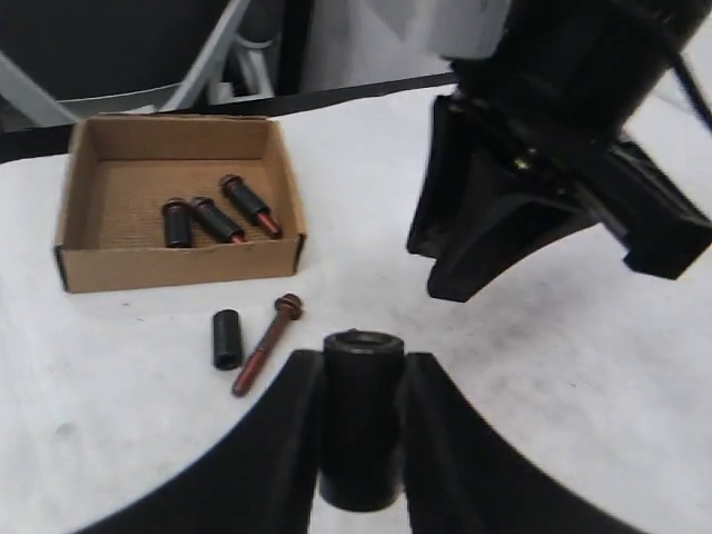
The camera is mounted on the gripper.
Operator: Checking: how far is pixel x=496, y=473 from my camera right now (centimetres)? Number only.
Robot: 7.3
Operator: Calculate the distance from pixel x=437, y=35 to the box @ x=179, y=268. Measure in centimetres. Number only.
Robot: 25.6
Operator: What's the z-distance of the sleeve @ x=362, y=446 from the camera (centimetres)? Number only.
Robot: 10.7
